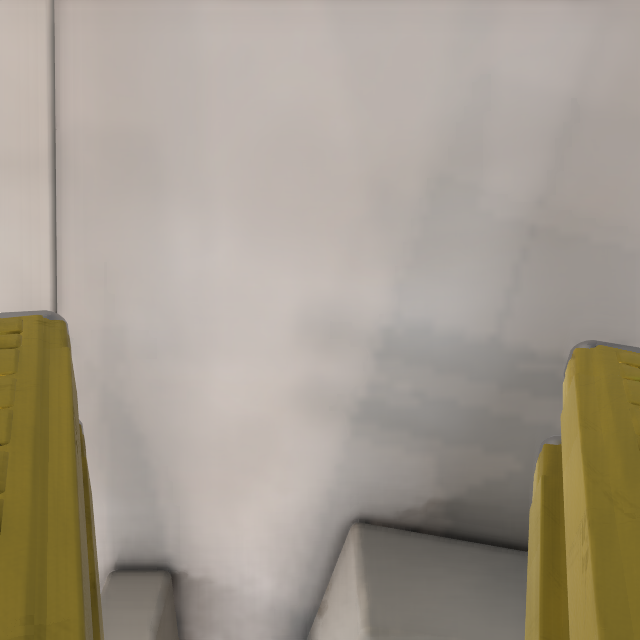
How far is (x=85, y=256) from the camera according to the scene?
7.48 inches

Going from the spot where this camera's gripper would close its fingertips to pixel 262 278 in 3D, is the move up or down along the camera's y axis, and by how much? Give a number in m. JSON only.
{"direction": "up", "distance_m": 0.035}

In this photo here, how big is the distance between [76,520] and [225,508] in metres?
0.176

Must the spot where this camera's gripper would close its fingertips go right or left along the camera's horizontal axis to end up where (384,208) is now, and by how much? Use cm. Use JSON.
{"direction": "right", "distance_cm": 2.2}

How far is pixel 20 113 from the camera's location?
167 mm

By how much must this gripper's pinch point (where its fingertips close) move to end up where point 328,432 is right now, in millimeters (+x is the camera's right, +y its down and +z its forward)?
(4, 26, 81)

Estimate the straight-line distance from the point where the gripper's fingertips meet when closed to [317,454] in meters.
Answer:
0.093

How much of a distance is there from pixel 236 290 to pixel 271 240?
0.075 feet

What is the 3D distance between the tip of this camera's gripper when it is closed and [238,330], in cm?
6.8

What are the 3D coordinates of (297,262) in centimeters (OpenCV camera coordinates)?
(-0.8, -2.0, 19.3)

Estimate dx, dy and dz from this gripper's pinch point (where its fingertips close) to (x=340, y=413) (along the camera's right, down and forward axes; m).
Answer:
(0.008, 0.018, 0.077)

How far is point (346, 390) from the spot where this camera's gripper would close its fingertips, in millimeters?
73

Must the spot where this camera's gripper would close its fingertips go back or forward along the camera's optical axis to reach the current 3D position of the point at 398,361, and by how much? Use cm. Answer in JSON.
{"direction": "forward", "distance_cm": 6.6}

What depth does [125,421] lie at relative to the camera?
8.70 inches

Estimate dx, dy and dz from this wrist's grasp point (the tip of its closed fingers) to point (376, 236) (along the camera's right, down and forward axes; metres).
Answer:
(0.020, -0.049, 0.044)

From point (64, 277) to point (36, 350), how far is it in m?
0.088

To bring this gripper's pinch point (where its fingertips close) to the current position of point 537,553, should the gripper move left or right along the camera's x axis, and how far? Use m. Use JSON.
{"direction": "right", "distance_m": 0.047}

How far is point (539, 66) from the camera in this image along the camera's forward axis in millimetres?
167

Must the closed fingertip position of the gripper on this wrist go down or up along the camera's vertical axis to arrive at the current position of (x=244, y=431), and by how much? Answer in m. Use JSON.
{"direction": "down", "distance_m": 0.026}

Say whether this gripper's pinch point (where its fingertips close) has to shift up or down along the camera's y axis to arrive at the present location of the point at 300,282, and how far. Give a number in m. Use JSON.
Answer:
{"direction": "up", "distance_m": 0.034}
